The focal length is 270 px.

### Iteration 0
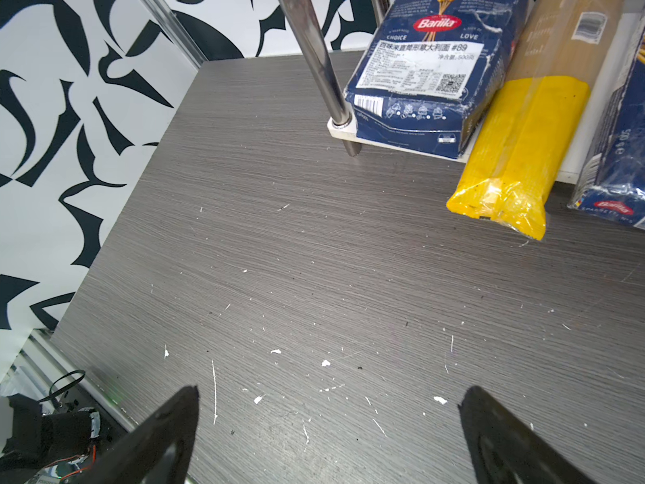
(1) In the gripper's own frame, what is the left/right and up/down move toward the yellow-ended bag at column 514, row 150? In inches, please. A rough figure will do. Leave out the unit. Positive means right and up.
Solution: 7, 2
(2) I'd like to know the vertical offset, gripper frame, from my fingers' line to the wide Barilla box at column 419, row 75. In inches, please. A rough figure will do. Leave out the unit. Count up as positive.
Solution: 4

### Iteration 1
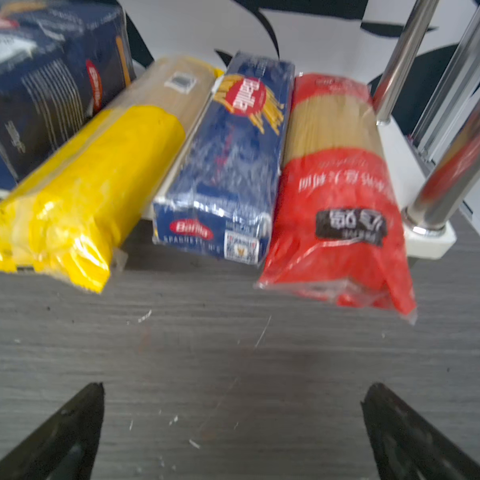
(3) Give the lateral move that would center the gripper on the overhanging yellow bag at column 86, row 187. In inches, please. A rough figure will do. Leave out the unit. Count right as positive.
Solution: -3
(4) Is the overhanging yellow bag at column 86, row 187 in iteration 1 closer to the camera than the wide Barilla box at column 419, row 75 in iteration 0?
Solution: yes
